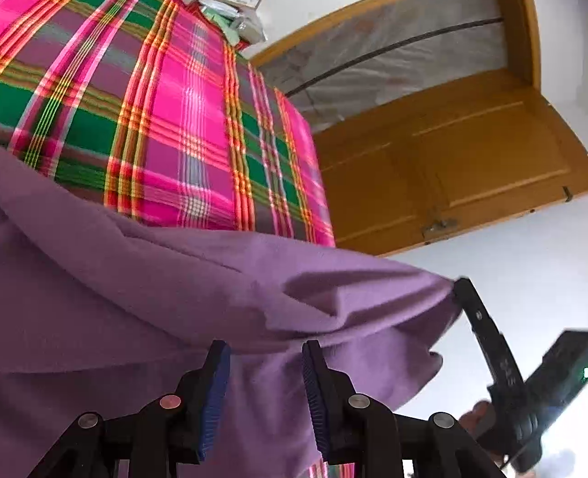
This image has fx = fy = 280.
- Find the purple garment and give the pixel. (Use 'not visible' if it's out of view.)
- x=89, y=303
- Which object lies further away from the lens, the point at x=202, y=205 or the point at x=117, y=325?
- The point at x=202, y=205, it's more distant.
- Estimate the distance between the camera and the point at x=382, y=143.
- I'd estimate 1578 mm.
